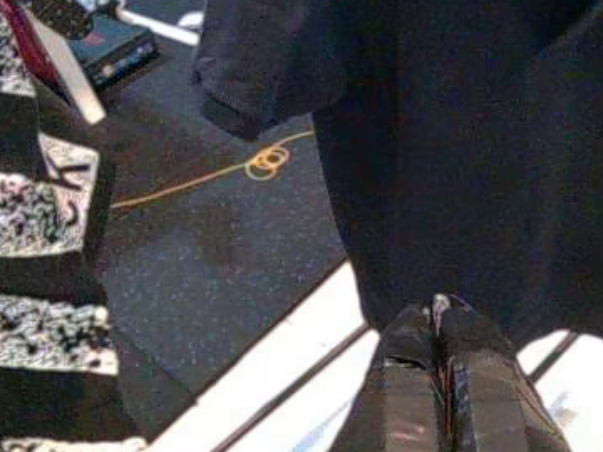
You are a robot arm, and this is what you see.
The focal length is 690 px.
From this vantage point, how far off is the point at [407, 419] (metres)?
The camera is 0.075 metres from the point at [407, 419].

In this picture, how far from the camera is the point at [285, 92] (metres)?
About 0.490 metres.

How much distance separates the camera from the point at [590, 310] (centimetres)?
Close to 64.1 centimetres.

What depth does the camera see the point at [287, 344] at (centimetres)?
Roughly 101.4 centimetres from the viewpoint.

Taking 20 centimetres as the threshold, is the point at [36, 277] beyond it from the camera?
yes

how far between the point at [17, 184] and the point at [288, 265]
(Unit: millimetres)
It's about 821 millimetres.

